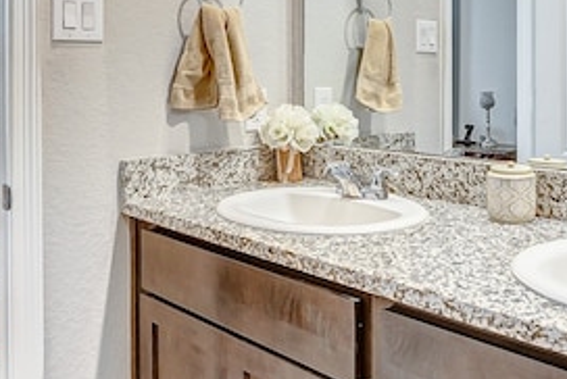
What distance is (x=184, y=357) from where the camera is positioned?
57.5 inches

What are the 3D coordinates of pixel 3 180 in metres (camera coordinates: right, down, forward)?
(-0.59, -0.03, 1.47)

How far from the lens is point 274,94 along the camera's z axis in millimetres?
1924

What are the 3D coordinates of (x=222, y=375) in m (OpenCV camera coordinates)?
(-0.11, 0.35, 1.35)

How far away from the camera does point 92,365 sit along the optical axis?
1623 mm

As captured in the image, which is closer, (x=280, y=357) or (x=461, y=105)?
(x=280, y=357)

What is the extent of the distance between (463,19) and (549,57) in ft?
0.83

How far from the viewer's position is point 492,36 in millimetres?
1530

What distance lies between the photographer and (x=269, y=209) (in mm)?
1675

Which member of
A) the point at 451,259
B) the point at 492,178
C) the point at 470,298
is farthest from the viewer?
the point at 492,178

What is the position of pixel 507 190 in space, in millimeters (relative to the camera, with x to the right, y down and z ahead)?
(443, 0, 1318)

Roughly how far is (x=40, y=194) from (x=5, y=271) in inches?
6.9

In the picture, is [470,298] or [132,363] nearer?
[470,298]

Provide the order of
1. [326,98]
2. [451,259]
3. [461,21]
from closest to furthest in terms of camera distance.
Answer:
[451,259] < [461,21] < [326,98]

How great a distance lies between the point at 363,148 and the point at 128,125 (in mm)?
622

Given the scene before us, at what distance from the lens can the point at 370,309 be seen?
1051 millimetres

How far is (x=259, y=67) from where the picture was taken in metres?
1.88

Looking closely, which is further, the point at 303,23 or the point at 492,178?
the point at 303,23

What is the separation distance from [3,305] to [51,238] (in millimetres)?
163

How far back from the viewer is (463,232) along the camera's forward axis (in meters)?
1.26

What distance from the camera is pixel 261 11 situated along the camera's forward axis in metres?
1.86

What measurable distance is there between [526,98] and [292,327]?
74 cm

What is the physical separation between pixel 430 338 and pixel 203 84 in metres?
0.97
